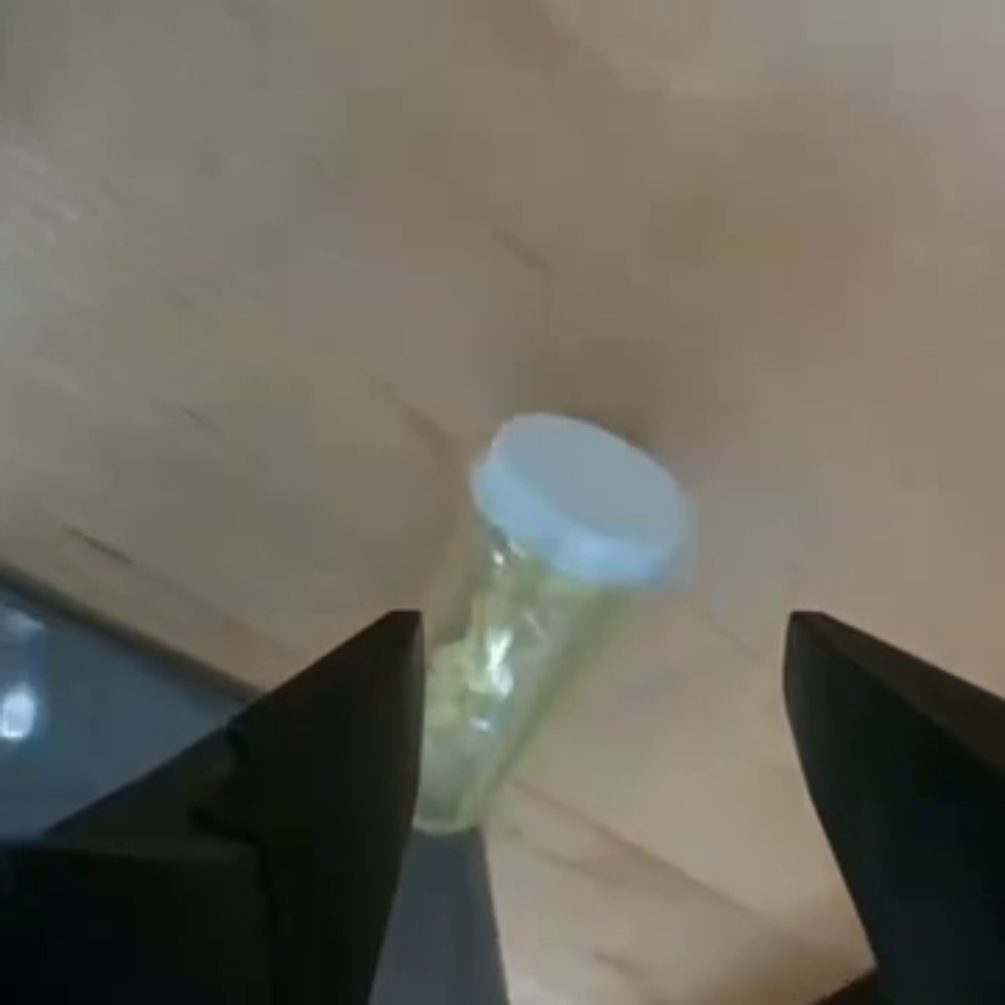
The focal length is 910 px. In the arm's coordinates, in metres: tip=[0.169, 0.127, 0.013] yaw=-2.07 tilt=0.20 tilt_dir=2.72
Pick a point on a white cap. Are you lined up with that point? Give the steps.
White cap: at (576, 492)
Spot straight below the gripper: (606, 555)
Error right in the image: about -0.003 m
Error up in the image: about 0.008 m
Image right, in the arm's axes = (cos(yaw), sin(yaw)) = (cos(-2.07), sin(-2.07)) = (-0.479, -0.878)
Image up, in the arm's axes = (-sin(yaw), cos(yaw)) = (0.878, -0.479)
Move = error right * image right + error up * image up = -0.003 * (-0.479, -0.878) + 0.008 * (0.878, -0.479) = (0.008, -0.001) m
New position = tip + move = (0.169, 0.127) + (0.008, -0.001) = (0.177, 0.126) m
Distance to move = sqrt(0.008^2 + (-0.001)^2) = 0.008 m
Lined up (within 0.02 m)? 0.008 < 0.02, so yes
